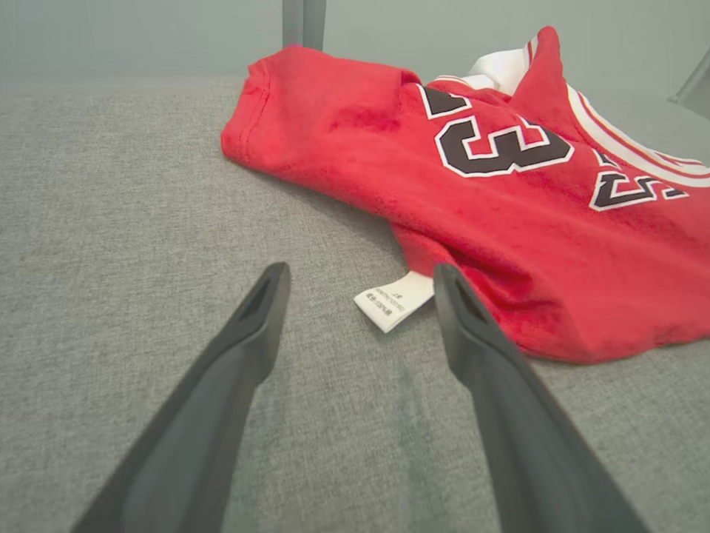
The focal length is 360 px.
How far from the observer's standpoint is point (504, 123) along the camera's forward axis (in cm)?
22.4

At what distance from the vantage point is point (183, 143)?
213mm

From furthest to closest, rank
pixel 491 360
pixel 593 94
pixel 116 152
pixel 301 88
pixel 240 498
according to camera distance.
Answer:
pixel 593 94 → pixel 301 88 → pixel 116 152 → pixel 240 498 → pixel 491 360

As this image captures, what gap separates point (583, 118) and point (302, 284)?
0.863 ft

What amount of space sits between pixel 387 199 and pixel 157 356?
11.3 centimetres

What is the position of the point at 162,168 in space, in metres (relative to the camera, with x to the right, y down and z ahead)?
(-0.107, -0.055, 0.196)

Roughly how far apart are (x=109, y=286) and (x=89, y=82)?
0.730 ft

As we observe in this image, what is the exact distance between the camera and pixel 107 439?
0.363 feet

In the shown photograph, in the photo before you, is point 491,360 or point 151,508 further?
point 491,360

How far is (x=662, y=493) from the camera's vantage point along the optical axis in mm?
130

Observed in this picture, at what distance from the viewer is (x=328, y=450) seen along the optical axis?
12.0 cm

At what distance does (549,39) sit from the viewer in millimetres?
274

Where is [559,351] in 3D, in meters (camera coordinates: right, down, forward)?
(0.083, 0.034, 0.148)

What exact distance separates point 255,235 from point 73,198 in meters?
0.093

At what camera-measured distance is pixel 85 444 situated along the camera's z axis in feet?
0.357

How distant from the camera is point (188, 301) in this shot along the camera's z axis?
0.473 ft

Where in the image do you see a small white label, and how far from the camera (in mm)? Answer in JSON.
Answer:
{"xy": [392, 300], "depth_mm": 151}

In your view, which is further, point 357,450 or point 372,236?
point 372,236
